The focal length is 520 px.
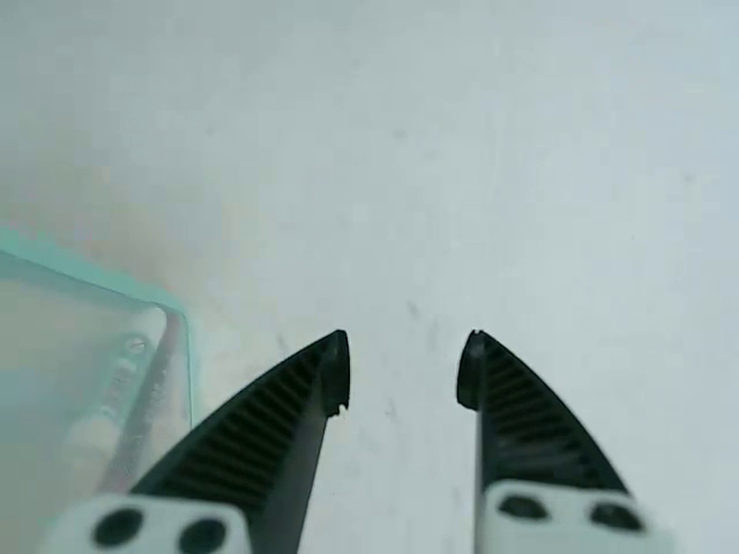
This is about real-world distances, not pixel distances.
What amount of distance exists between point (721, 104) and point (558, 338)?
203 millimetres

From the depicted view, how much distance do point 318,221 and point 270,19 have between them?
143 mm

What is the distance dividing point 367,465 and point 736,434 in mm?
227

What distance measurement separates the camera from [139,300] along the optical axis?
311 millimetres

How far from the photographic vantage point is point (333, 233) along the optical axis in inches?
12.95

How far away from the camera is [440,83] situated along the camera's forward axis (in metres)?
0.35

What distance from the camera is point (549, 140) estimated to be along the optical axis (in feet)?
1.14

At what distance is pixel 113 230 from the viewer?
323 mm

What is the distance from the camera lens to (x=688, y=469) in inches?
12.44

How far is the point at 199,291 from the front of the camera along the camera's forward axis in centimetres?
31.8

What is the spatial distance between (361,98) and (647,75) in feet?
0.65

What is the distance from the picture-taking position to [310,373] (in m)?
0.12

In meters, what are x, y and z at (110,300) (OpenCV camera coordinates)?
(-0.149, 0.019, 0.310)

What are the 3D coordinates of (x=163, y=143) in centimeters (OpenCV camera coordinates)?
(-12.7, -8.0, 33.6)

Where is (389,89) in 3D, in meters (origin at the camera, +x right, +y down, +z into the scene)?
(0.018, -0.119, 0.348)

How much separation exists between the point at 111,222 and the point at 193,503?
11.29 inches

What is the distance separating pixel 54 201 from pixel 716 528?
1.468 ft

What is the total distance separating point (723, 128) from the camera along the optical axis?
0.36 meters
